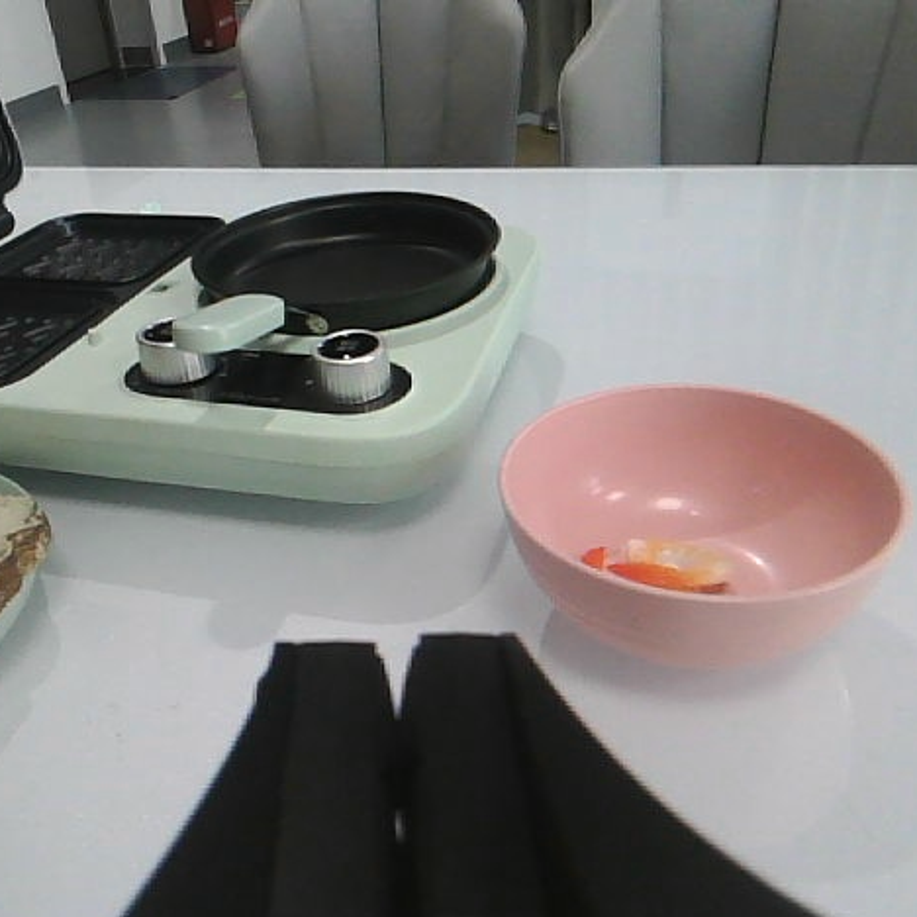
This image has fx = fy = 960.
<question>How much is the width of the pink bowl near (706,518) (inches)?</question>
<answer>The real-world width of the pink bowl near (706,518) is close to 4.7 in.</answer>
